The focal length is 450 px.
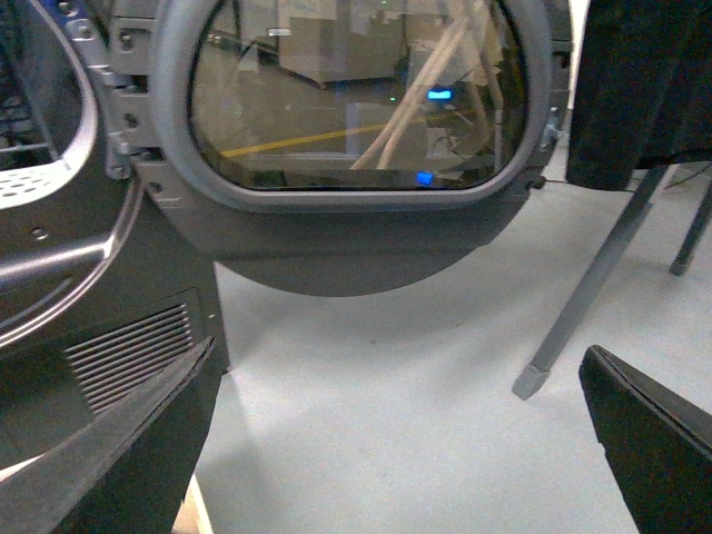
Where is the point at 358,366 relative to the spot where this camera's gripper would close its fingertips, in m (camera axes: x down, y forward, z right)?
(0.161, 0.753, -0.004)

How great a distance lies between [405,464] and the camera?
66.5 cm

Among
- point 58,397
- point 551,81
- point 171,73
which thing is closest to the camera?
point 171,73

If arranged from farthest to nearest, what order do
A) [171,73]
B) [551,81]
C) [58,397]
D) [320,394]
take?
[320,394], [58,397], [551,81], [171,73]

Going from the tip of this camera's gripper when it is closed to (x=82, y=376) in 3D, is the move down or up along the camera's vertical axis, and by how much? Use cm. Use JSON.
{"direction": "down", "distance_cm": 12.7}

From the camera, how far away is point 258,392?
0.79 meters

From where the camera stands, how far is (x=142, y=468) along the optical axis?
0.07 metres

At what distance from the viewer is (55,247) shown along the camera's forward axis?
1.696 feet

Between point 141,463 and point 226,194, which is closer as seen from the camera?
point 141,463

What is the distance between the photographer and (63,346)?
1.910 ft

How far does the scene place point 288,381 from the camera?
2.671ft

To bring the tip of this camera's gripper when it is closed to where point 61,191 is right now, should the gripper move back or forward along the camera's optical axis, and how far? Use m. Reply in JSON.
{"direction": "forward", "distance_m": 0.390}

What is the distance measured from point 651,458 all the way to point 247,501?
2.057 feet

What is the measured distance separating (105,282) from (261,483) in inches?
13.78

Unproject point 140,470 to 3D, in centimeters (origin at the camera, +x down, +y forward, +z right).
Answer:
(3.2, 7.1, -3.5)

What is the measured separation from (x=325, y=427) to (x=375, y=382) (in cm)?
14.0

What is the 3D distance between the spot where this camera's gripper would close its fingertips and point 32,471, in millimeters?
69

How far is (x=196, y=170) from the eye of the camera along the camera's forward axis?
0.43 metres

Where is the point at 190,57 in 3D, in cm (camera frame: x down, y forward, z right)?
(-18.8, 38.3, -14.3)

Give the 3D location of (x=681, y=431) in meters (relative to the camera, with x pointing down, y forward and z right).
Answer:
(0.026, 0.073, 0.054)

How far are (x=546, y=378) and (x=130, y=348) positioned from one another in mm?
717

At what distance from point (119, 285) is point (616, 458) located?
621 millimetres

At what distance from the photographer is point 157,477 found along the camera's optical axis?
0.250ft

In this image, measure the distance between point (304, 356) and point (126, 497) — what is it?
82.0cm

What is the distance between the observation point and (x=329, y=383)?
0.81 metres

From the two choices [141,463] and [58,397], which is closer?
[141,463]

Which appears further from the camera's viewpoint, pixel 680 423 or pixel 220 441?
pixel 220 441
